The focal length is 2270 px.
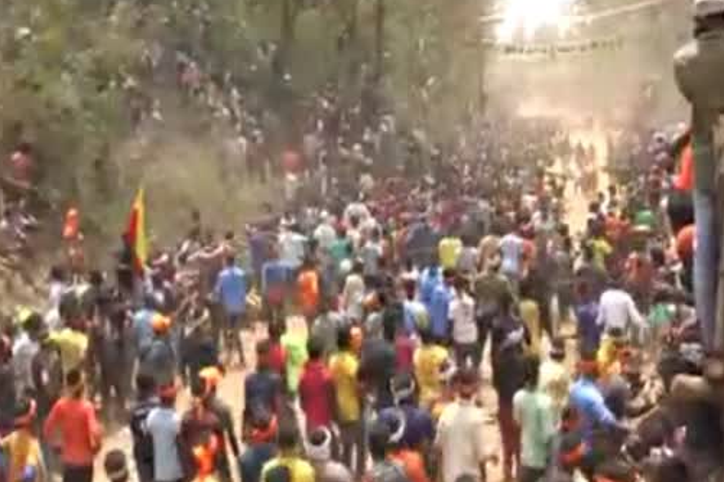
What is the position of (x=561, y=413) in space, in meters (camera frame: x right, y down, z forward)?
(1.22, 1.06, 13.95)

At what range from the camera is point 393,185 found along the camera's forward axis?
3867cm

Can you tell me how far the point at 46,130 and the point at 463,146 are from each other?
94.9ft

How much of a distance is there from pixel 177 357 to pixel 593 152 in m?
46.7

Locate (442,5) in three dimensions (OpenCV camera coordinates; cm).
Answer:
(207, -605, 5813)

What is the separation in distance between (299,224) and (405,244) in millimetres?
2499

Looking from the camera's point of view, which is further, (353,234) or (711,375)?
(353,234)

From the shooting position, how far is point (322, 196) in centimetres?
3759

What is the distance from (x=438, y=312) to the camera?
18.9 meters

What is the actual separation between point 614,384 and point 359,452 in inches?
128

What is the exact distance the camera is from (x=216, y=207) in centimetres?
3480

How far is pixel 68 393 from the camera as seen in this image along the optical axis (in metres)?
14.0

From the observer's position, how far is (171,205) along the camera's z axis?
33.5 m

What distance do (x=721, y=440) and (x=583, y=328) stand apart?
12669mm

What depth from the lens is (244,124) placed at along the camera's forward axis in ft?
137

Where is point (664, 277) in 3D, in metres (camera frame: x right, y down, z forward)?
(2.45, 0.30, 18.41)

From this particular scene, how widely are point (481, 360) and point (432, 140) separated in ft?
117

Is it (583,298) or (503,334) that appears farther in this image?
(583,298)

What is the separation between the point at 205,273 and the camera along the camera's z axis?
23223mm

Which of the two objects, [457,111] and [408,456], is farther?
[457,111]

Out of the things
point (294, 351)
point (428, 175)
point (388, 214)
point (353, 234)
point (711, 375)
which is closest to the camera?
point (711, 375)

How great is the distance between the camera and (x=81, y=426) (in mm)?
13931

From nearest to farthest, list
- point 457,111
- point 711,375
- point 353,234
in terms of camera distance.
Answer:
point 711,375 → point 353,234 → point 457,111
